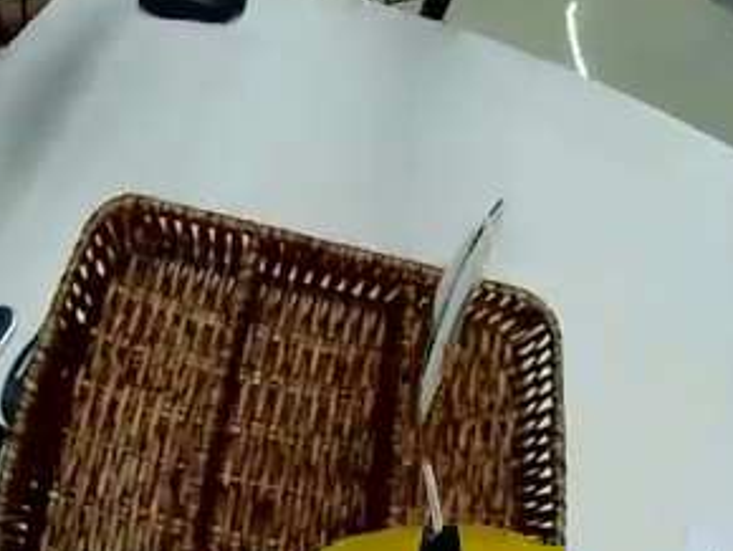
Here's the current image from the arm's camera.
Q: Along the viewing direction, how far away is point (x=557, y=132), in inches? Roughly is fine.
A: Its depth is about 18 inches.
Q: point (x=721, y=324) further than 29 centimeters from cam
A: Yes.
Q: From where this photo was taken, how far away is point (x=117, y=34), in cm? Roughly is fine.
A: About 38 centimeters from the camera.
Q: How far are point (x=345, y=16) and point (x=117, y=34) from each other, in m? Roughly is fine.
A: Around 0.21 meters.
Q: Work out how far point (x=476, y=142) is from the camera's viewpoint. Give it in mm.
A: I'd estimate 408 millimeters.
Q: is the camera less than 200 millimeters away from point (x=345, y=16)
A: No.
